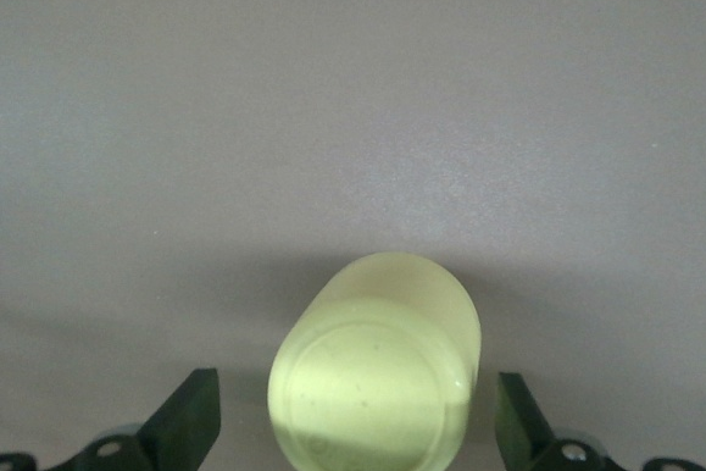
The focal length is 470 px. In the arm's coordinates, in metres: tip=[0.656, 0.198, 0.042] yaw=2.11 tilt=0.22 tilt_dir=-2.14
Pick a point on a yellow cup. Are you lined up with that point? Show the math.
Yellow cup: pixel (372, 382)
Spot straight below the gripper: (362, 384)
Gap right in the picture ≈ 0.009 m
Gap up in the picture ≈ 0.012 m
Picture right, in the arm's axes = (cos(yaw), sin(yaw)) = (cos(2.11), sin(2.11)) = (-0.513, 0.858)
Picture up, in the arm's axes = (-sin(yaw), cos(yaw)) = (-0.858, -0.513)
Move = gap right × picture right + gap up × picture up = 0.009 × (-0.513, 0.858) + 0.012 × (-0.858, -0.513) = (-0.015, 0.002) m
Goal = tip + move = (0.656, 0.198) + (-0.015, 0.002) = (0.641, 0.200) m
Length of the move = √((-0.015)² + 0.002²) = 0.015 m
Lined up (within 0.02 m)? 0.015 < 0.02, so yes
